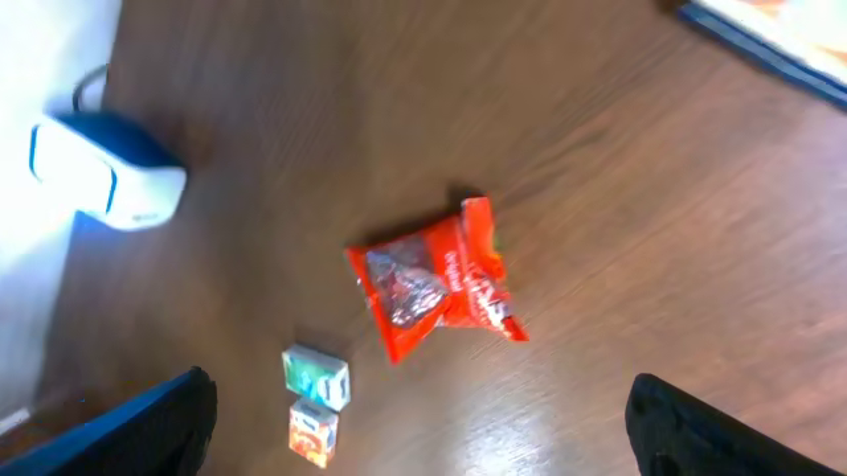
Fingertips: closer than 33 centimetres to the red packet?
yep

